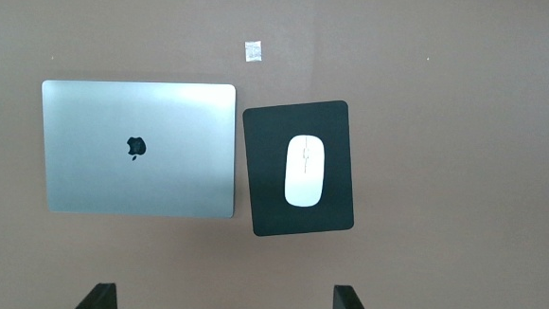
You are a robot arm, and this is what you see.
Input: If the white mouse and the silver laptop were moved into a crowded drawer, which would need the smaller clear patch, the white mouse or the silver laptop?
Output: the white mouse
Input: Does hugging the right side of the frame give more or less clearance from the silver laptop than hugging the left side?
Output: more
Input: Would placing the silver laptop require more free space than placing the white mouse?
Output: yes
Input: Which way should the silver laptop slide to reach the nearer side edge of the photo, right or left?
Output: left
